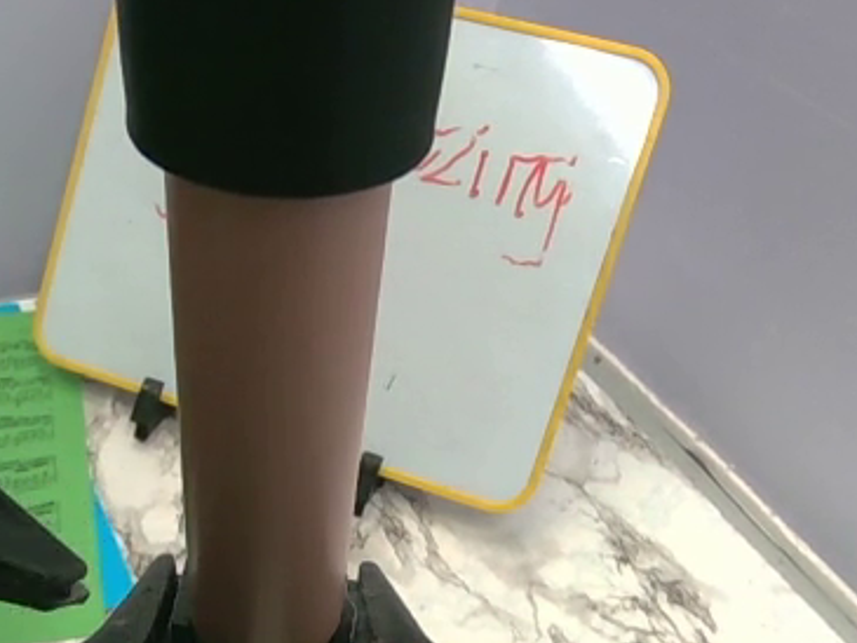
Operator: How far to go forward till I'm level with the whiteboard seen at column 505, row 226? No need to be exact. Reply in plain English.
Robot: In the gripper's forward direction, the gap from the tips to the whiteboard measures 15 inches.
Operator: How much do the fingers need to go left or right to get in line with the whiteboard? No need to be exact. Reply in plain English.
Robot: The side-to-side move that centers the gripper on the whiteboard is 5 inches to the right.
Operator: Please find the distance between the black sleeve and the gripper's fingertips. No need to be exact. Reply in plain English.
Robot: Distance from the fingertips to the black sleeve: 4 inches.
